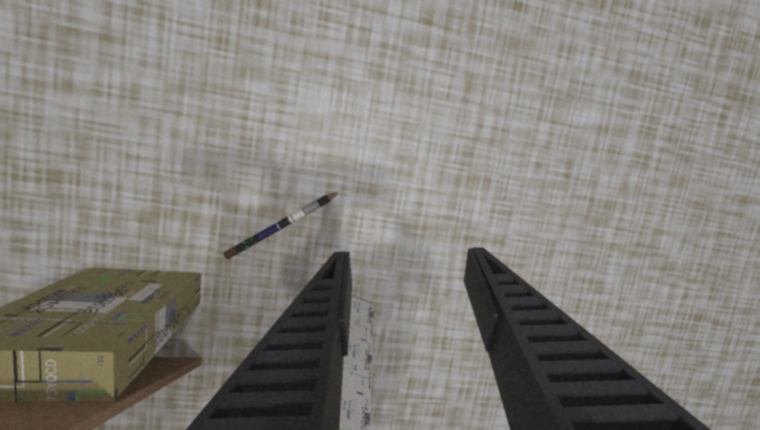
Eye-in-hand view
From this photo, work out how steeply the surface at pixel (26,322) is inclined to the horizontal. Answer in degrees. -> 90
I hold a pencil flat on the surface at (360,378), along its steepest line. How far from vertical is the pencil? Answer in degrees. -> 20
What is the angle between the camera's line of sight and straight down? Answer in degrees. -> 12
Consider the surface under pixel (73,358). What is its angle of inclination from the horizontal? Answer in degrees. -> 0
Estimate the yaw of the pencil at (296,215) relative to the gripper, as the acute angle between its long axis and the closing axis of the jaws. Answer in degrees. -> 27
